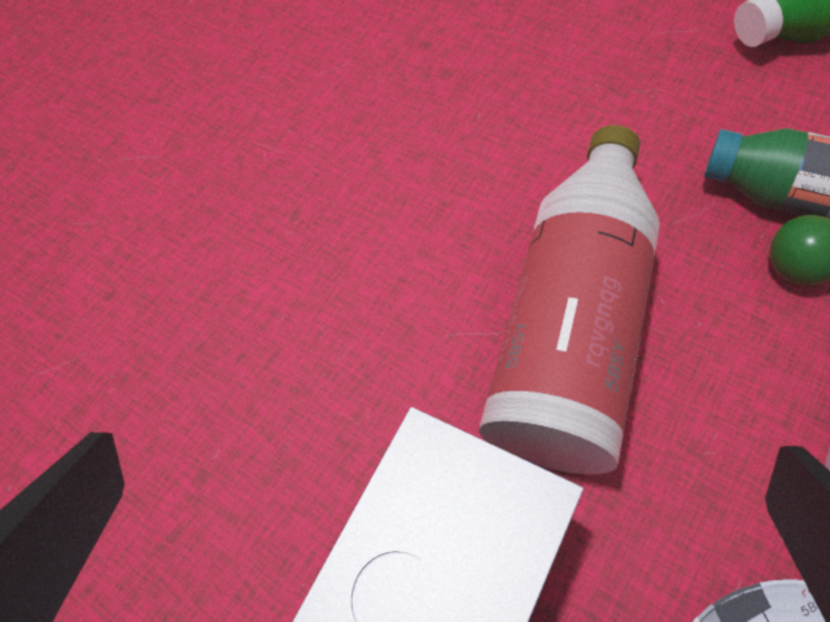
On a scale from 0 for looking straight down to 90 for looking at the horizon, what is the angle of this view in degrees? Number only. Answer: 29
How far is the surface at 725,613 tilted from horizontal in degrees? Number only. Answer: 29
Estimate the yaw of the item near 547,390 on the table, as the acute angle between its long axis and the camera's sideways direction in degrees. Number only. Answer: 73
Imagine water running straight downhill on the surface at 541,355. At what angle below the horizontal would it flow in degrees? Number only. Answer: 19
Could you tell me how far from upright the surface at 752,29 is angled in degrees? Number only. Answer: 0
